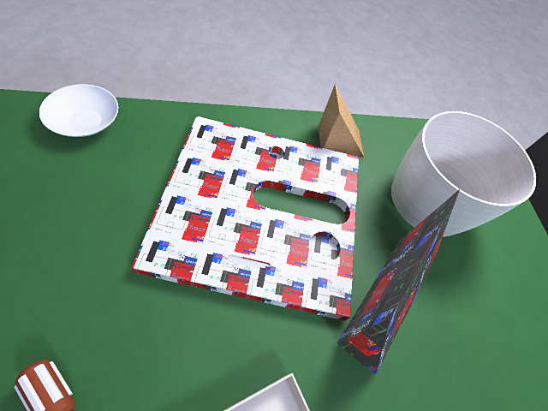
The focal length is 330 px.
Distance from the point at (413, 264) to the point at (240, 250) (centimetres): 16
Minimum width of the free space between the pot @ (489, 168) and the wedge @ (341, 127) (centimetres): 5
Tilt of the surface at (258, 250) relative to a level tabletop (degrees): 0
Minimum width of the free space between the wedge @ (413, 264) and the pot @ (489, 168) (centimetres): 2
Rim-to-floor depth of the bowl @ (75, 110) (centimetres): 2
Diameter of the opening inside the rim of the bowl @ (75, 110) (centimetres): 8
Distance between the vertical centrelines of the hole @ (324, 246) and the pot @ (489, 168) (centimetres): 17
